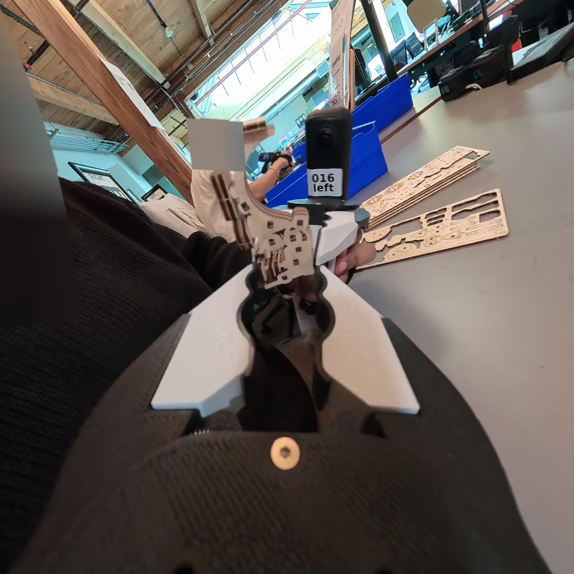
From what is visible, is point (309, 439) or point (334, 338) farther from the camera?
point (334, 338)

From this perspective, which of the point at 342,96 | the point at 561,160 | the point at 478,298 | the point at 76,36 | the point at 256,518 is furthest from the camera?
the point at 76,36

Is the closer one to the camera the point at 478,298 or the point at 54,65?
the point at 478,298

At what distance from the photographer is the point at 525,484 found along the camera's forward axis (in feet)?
0.365

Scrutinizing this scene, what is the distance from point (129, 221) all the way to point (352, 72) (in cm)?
116.9

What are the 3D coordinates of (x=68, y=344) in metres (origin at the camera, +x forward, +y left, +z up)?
(0.180, 0.163, -0.043)

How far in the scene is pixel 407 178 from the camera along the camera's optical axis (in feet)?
1.364

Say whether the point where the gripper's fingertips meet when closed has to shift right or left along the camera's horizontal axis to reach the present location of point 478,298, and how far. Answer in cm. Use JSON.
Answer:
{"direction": "right", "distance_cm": 15.2}

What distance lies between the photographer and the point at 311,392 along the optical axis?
0.944 feet

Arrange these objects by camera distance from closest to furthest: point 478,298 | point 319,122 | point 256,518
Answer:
point 256,518 < point 478,298 < point 319,122

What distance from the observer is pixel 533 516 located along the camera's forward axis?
0.340 feet

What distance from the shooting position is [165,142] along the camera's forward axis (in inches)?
65.15

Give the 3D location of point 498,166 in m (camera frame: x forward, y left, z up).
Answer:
(0.303, -0.266, 0.151)

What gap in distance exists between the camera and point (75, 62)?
144.0cm

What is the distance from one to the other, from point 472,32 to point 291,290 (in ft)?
8.666

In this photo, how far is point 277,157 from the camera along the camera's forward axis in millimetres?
1275

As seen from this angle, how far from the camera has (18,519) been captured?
13.1cm

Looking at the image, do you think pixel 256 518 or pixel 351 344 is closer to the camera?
pixel 256 518

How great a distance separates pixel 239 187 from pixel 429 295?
0.640 ft

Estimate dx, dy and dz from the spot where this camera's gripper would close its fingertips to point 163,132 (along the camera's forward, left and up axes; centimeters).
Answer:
(155.7, 88.0, 108.2)

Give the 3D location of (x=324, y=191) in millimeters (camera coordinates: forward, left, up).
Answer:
(272, -43, 108)

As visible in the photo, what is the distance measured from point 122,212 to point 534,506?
1.360 ft

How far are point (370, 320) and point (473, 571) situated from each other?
62 millimetres

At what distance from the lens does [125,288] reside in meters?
0.242

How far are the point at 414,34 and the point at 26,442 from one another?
225.96 inches

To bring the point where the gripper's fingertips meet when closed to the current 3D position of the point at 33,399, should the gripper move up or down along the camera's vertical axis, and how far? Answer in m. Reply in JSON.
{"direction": "down", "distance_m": 0.086}

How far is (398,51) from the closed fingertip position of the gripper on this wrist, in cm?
550.5
